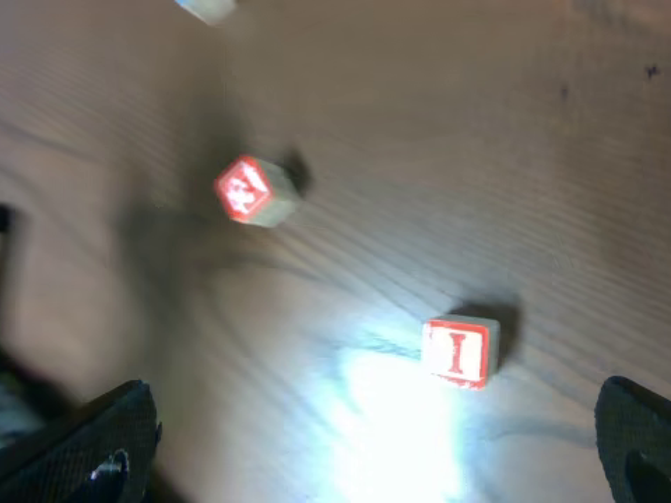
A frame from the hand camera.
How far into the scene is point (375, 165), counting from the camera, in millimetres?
about 267 mm

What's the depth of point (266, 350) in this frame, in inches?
about 11.8 in

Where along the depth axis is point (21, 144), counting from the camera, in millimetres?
about 447 mm

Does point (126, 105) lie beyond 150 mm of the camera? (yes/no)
yes

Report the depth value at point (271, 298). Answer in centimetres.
about 29.9 cm

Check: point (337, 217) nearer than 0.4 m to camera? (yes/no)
yes

